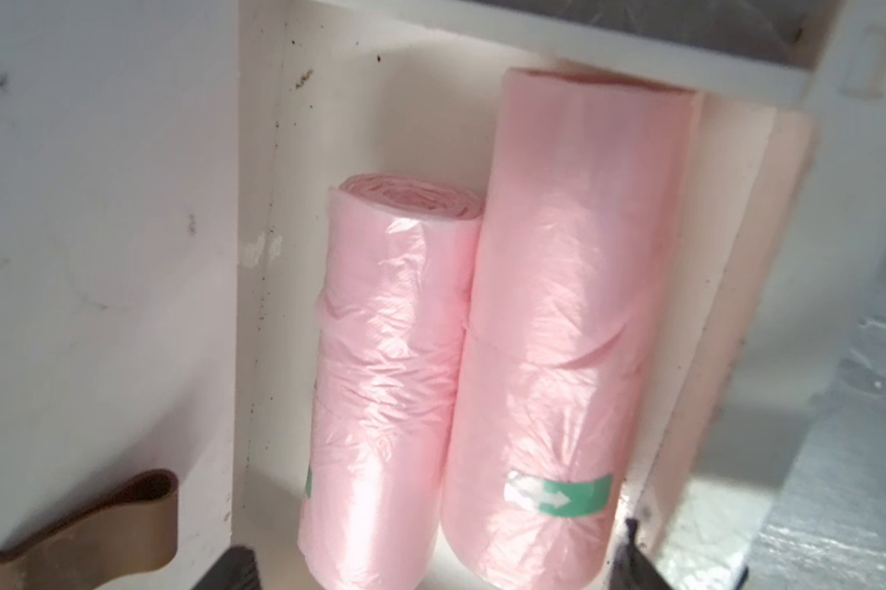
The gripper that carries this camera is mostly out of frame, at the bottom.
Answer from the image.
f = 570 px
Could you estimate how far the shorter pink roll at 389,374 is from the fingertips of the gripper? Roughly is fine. approx. 7 cm
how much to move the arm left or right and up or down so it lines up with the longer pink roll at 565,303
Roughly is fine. right: 3 cm and up: 2 cm
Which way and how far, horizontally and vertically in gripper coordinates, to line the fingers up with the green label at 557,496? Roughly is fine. right: 3 cm and down: 3 cm
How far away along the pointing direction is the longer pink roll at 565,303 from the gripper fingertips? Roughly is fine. approx. 5 cm
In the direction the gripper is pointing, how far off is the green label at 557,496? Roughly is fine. approx. 4 cm
